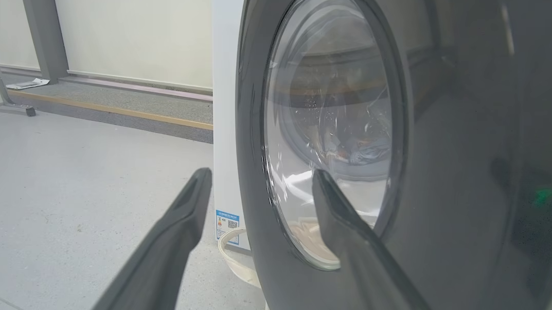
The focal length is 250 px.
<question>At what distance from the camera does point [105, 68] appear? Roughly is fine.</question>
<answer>63in</answer>
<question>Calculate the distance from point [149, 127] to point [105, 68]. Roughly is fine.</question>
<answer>24in</answer>
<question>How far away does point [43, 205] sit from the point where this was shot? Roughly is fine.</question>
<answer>33in</answer>
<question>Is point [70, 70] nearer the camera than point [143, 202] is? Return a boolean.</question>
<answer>false</answer>
